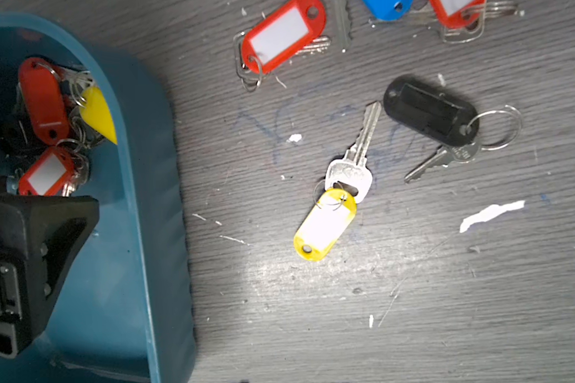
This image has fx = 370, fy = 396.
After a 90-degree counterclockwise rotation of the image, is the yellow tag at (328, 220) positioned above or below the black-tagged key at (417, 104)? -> below
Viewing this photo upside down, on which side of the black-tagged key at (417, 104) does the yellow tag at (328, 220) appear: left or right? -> right
